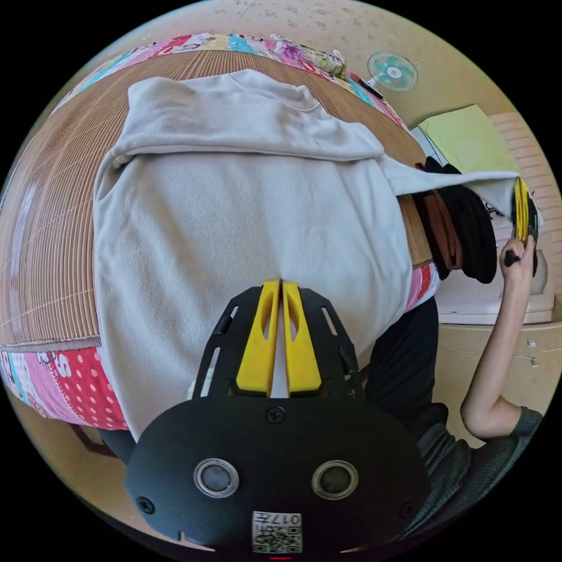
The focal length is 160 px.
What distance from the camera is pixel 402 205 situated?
0.333m

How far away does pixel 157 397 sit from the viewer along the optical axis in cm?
9.7

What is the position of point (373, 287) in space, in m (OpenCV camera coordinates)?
(0.136, 0.001, 0.231)

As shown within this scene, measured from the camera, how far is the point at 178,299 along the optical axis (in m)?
0.114

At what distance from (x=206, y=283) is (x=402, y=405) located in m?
0.491

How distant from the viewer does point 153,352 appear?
0.100 m

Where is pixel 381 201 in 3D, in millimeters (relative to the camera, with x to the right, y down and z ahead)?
(172, -151, 238)

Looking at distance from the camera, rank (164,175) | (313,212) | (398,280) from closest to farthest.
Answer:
1. (164,175)
2. (313,212)
3. (398,280)

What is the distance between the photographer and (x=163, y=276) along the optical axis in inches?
4.27

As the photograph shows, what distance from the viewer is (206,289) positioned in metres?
0.126

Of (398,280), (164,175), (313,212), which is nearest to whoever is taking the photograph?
(164,175)

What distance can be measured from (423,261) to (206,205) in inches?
20.12

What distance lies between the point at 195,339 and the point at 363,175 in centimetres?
33.5

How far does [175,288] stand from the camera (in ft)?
0.371

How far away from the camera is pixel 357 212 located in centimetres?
21.7

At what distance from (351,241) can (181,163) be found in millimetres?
219

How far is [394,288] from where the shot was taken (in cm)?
26.8

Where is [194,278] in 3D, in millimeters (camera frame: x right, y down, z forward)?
(-72, -7, 122)

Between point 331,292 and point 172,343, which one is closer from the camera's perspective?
point 172,343

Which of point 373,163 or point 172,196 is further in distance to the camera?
point 373,163

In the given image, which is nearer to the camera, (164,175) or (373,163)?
(164,175)

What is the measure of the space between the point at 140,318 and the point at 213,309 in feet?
0.204

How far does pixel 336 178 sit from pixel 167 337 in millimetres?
274
